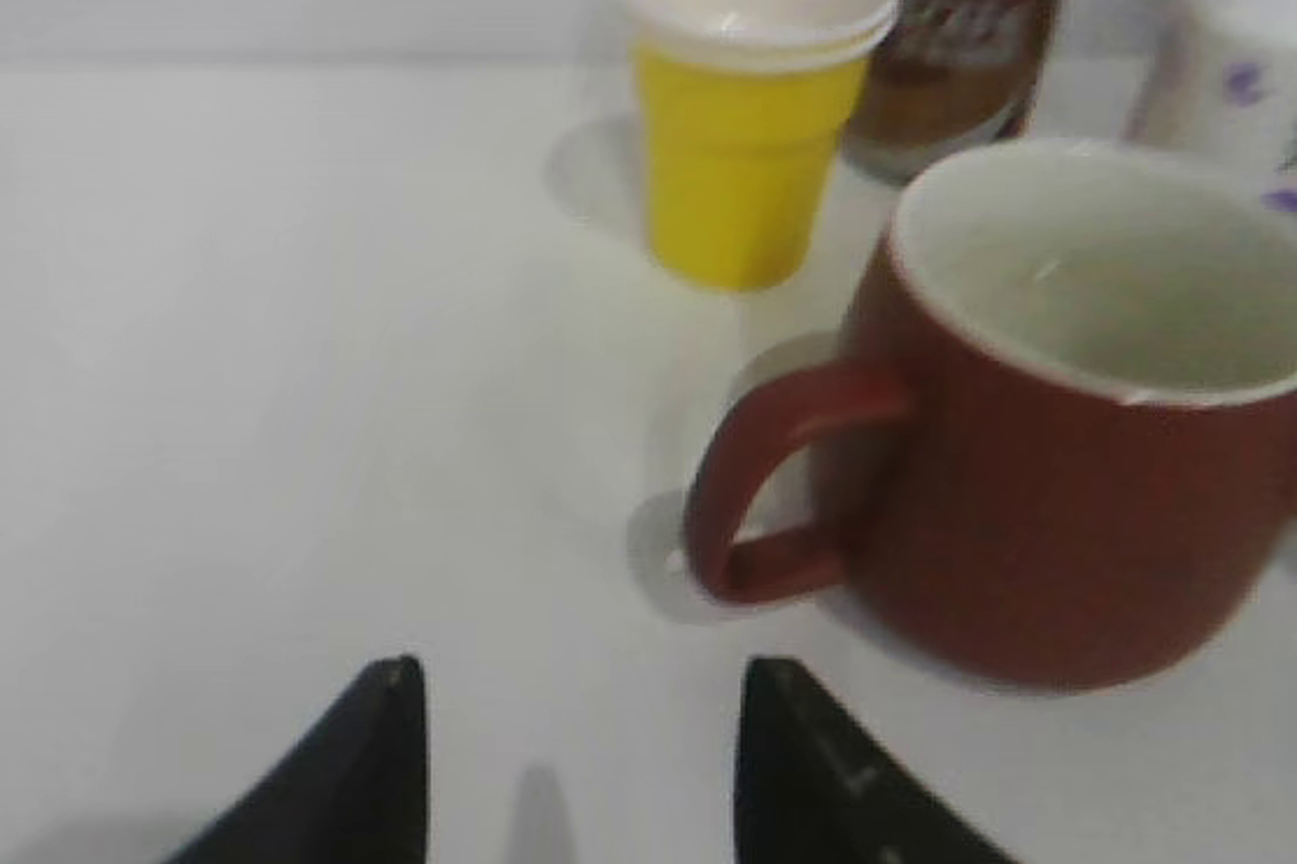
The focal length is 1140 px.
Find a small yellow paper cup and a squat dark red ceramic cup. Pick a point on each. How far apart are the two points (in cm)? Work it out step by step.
Small yellow paper cup: at (762, 17), depth ≈ 32.9 cm
Squat dark red ceramic cup: at (1046, 427), depth ≈ 18.7 cm
Gap across the image ≈ 12.0 cm
Depth gap = 32.9 - 18.7 = 14.2 cm
Total distance = sqrt(gap across the image^2 + depth gap^2) = sqrt(12.0^2 + 14.2^2) = 18.6 cm
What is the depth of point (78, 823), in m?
0.219
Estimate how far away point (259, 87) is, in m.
0.421
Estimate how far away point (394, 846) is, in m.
0.101
